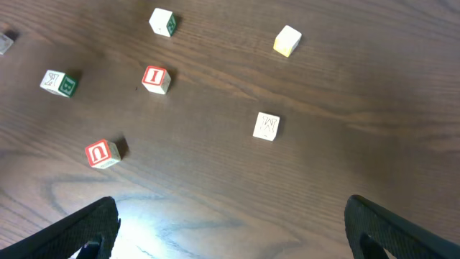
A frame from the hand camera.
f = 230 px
To center on the red-printed block at (103, 154), the arm must translate left.
Relative to my fingers, the green-sided block at (67, 87) is on my left.
In the left-right direction, the pale block at (267, 122) is displaced from the claw by 5 centimeters to the right.
